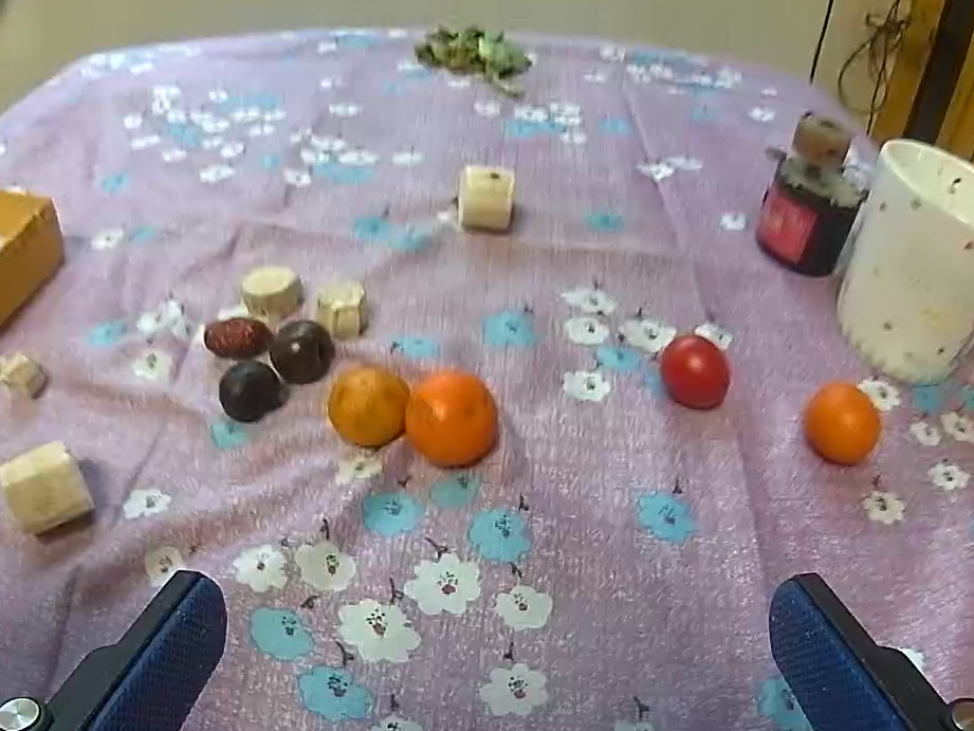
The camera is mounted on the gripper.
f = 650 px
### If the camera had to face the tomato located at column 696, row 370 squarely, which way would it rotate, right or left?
Right

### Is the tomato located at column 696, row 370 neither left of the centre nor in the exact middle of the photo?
Yes

